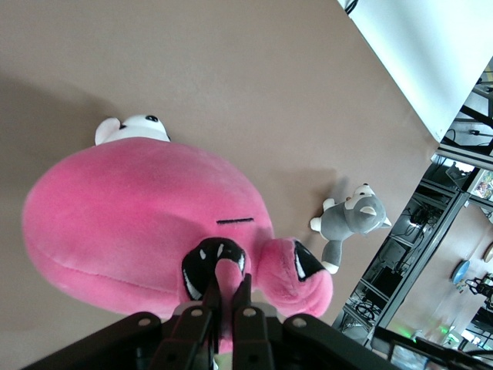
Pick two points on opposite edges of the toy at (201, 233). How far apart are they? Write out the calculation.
Actual span: about 18.3 cm
Opposite edges: (27, 197), (315, 258)
Apparent span = sqrt((315 - 27)^2 + (258 - 197)^2) = 294 px
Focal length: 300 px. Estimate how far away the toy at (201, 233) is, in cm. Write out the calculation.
Distance from the camera = focal length * actual span / apparent span = 300 * 18.3 / 294 = 18.7 cm
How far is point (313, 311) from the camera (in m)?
0.178
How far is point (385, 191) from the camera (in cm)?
107.7
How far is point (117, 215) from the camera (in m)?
0.177
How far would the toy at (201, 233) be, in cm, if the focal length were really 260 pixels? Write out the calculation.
Distance from the camera = focal length * actual span / apparent span = 260 * 18.3 / 294 = 16.2 cm
